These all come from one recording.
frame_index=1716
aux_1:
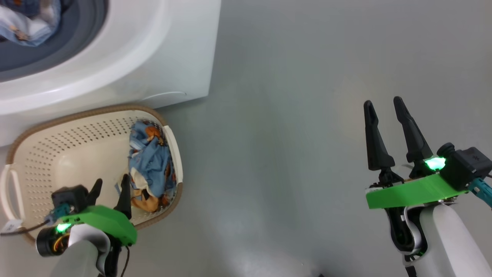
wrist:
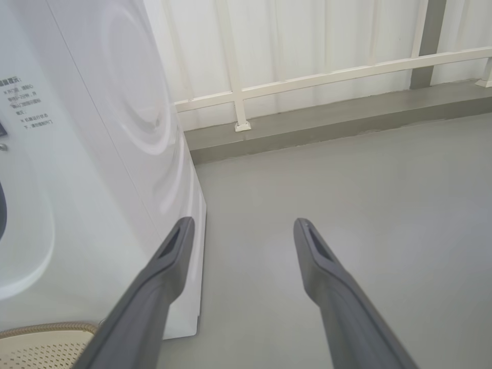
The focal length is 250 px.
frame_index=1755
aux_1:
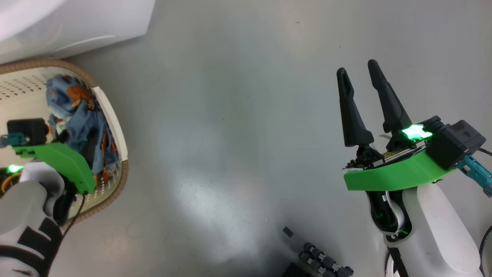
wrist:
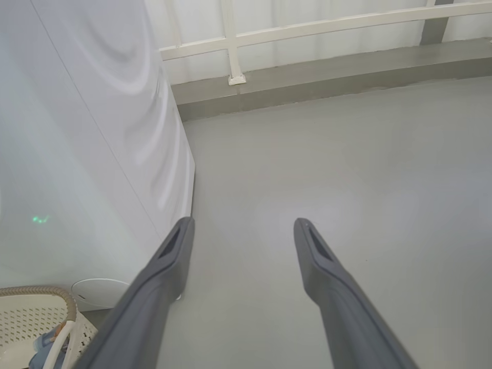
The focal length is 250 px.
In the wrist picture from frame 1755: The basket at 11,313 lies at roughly 39.1cm from the camera.
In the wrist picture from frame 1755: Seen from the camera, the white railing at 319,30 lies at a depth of 102.0cm.
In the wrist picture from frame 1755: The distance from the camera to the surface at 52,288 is 37.5cm.
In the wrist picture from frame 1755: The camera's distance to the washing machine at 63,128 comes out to 23.0cm.
